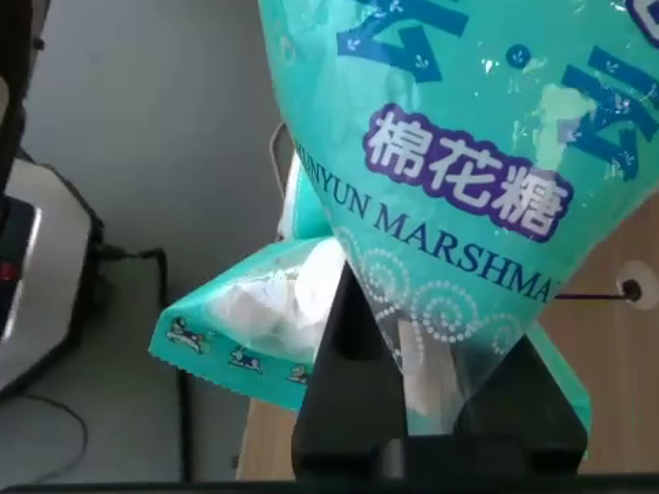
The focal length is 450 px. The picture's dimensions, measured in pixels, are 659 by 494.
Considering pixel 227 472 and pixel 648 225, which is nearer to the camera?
pixel 648 225

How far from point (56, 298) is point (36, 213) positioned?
0.618 ft

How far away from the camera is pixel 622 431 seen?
0.42 m

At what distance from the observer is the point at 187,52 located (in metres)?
1.35

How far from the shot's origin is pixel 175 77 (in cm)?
132.2

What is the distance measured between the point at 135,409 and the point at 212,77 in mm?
917

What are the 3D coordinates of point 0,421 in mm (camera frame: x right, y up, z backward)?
(-711, -381, -1026)

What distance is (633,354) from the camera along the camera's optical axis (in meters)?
0.45

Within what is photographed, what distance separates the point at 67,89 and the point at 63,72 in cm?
5.8

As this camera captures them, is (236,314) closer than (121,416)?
Yes

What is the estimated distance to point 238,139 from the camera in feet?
4.18

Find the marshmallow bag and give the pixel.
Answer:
(479, 163)

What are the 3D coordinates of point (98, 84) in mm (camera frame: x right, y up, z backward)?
(-636, 451, -1283)

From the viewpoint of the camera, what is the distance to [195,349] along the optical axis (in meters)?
0.12

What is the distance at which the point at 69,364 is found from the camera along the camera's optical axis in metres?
1.08

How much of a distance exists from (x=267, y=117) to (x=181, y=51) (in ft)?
1.09

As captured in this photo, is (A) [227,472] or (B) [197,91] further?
(B) [197,91]

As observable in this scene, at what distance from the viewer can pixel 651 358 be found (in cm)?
45.1
